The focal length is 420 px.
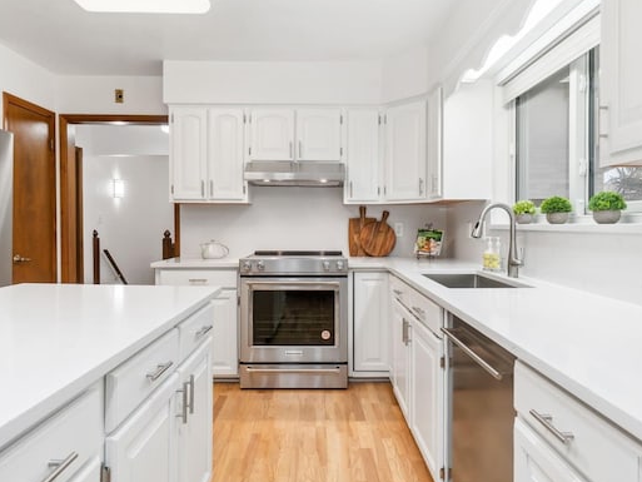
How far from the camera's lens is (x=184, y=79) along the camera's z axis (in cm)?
328

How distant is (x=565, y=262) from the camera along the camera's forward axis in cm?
181

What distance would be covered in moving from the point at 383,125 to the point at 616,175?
1.88m

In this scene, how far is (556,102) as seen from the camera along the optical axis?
2.16 metres

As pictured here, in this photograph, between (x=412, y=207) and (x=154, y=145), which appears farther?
(x=154, y=145)

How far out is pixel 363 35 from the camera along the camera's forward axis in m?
2.82

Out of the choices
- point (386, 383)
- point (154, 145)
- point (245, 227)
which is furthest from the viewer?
point (154, 145)

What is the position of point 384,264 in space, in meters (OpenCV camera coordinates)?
(0.46, 0.17, 3.02)

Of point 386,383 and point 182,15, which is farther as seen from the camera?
point 386,383

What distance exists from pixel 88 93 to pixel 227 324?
241 cm

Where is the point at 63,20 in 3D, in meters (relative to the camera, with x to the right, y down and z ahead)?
(-1.64, -1.41, 2.69)

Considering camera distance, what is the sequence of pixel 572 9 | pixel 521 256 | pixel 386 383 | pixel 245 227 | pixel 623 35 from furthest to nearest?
pixel 245 227 → pixel 386 383 → pixel 521 256 → pixel 572 9 → pixel 623 35

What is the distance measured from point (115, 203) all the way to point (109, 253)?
0.80 m

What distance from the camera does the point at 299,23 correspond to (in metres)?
2.65

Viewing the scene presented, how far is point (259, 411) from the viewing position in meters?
2.67

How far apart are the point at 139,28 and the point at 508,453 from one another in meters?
3.07

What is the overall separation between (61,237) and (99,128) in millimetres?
3170

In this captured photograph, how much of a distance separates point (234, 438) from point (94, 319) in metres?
1.39

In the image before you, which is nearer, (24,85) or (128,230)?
(24,85)

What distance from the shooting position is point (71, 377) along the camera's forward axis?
789 mm

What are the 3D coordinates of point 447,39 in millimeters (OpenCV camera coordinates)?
(781, -1244, 2552)

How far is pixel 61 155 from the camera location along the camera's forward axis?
3711 mm

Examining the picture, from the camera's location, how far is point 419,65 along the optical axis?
3.04m
